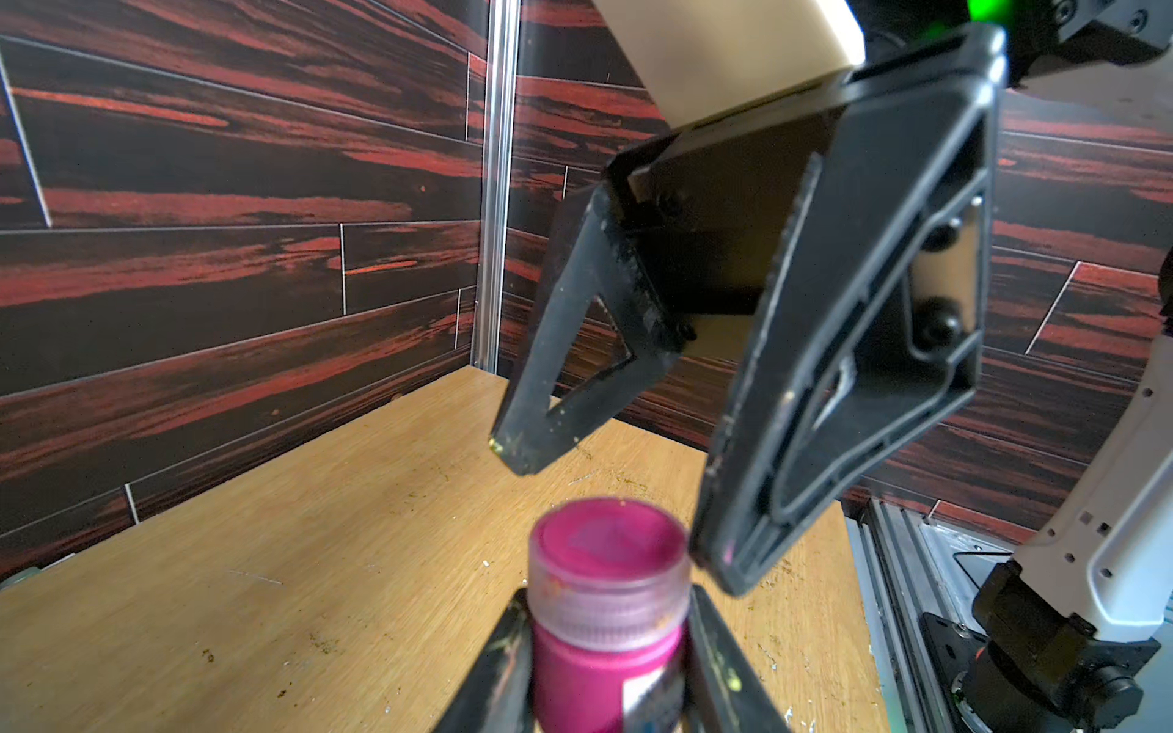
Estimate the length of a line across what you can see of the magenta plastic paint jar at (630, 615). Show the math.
Physical size ≈ 2.8 cm
Opposite edges: (532, 615), (686, 615)
Apparent size = 686 − 532 = 154 px
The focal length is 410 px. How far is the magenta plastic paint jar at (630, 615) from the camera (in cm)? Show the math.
Distance = focal length × physical size ÷ apparent size = 410 × 2.8 ÷ 154 = 7.5 cm
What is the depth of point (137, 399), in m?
0.365
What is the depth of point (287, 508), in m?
0.434
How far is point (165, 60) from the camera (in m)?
0.318
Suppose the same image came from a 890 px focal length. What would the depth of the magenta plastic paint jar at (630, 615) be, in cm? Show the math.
Distance = focal length × physical size ÷ apparent size = 890 × 2.8 ÷ 154 = 16.2 cm
